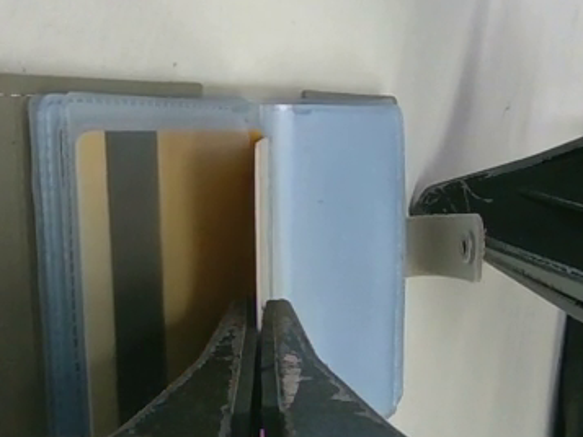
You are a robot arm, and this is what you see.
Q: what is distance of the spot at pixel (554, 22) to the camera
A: 44.7 cm.
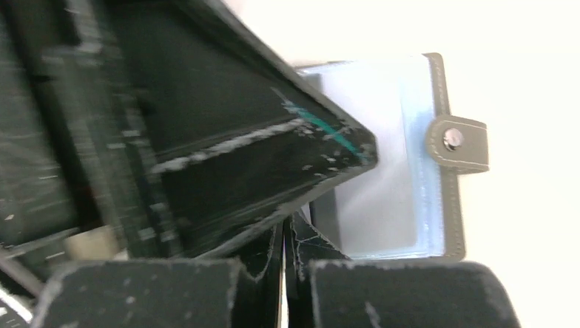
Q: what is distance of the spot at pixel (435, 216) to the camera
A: 15.7 cm.
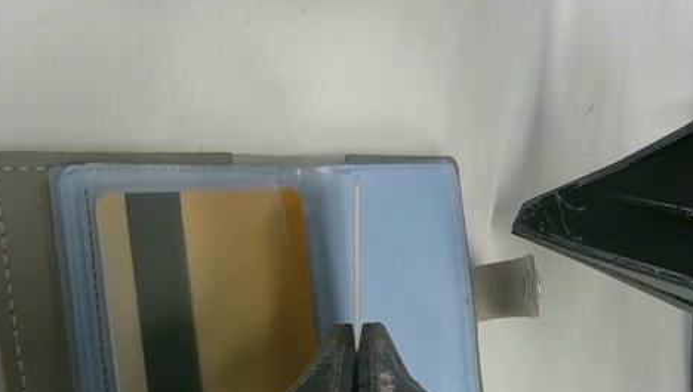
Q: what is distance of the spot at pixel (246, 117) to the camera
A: 17.4 cm.
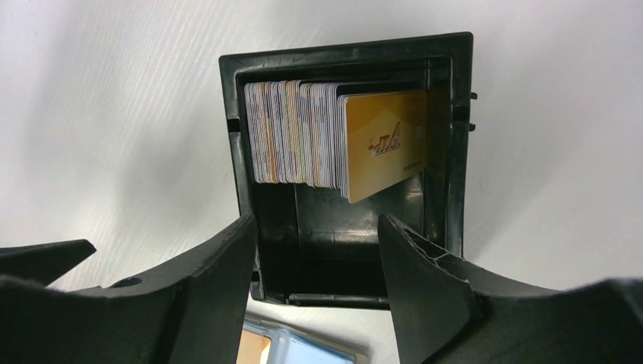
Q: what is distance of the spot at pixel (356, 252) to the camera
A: 26.1 cm.
